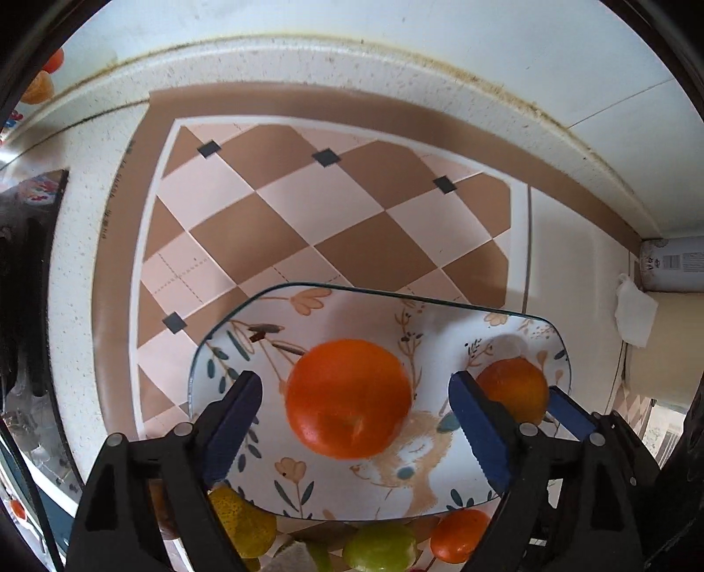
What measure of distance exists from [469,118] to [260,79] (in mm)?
159

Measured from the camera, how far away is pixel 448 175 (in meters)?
0.169

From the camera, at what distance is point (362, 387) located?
0.357 ft

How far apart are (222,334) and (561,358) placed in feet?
0.768

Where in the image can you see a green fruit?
(381, 548)

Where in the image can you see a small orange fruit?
(458, 535)

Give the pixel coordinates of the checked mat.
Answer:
(282, 211)

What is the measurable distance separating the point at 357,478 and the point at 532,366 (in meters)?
0.138

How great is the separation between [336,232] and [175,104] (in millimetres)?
174

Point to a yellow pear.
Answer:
(242,522)

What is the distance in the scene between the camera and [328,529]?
0.554ft

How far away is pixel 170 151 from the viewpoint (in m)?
0.139

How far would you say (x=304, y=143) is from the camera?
0.506ft

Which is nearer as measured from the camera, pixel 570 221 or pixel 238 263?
pixel 238 263

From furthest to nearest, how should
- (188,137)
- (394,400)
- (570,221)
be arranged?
1. (570,221)
2. (188,137)
3. (394,400)

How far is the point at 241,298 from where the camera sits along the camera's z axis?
0.504ft

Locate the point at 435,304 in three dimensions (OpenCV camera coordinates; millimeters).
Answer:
(44, 3, 141)

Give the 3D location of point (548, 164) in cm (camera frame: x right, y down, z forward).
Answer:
(18.3, -12.7, 18.1)

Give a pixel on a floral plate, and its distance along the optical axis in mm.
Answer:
(308,308), 141 mm

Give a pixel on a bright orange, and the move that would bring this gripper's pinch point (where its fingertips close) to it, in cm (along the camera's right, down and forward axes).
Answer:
(348, 398), offset (-0.2, 0.7, -2.3)

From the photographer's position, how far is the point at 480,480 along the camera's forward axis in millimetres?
169

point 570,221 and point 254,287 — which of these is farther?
point 570,221

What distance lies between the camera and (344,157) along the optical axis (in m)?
0.158
